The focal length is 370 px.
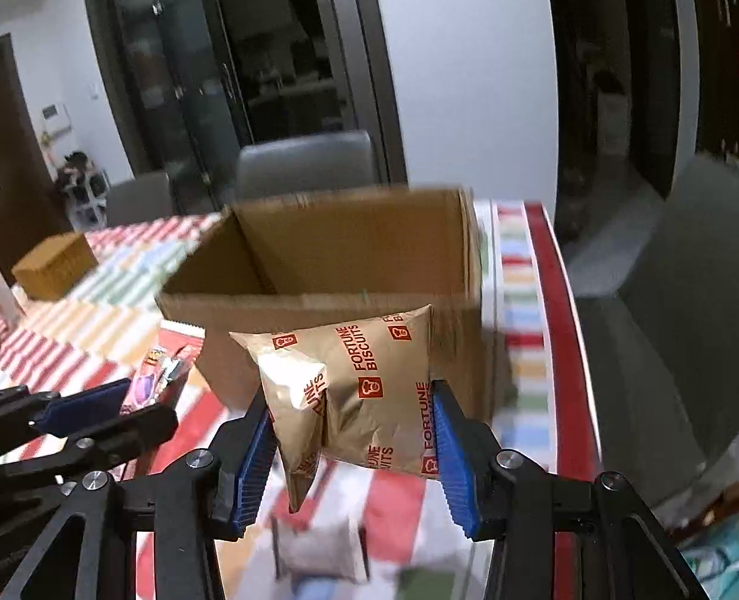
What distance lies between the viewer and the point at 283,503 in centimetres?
25.5

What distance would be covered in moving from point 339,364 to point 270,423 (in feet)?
0.08

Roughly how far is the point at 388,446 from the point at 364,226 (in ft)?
0.83

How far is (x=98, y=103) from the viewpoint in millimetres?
1469

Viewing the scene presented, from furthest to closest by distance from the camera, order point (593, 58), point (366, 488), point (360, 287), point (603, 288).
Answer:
1. point (593, 58)
2. point (603, 288)
3. point (360, 287)
4. point (366, 488)

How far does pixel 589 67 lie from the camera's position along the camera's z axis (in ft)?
8.09

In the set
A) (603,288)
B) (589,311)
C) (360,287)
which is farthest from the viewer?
(603,288)

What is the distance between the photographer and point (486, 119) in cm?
115.4

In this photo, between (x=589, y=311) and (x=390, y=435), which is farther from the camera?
(x=589, y=311)

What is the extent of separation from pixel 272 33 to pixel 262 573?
4072 mm

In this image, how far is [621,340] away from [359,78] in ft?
4.37

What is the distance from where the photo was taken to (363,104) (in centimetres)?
140.8

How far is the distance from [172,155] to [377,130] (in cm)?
118.7

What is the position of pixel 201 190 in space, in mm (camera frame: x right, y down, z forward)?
(-938, -611, 1850)

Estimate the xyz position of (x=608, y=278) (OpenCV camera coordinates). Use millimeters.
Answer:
(1117, -92, 1464)

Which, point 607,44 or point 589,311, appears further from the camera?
point 607,44

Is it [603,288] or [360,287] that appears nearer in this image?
[360,287]

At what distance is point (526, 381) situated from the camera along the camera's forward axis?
310mm

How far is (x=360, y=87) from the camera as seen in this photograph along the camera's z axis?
135.6 centimetres

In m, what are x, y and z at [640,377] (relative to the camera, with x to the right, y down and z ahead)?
(0.497, 0.144, 0.531)

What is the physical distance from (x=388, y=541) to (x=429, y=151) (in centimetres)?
131.5

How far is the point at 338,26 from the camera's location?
4.072 feet

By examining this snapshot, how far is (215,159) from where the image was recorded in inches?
67.06
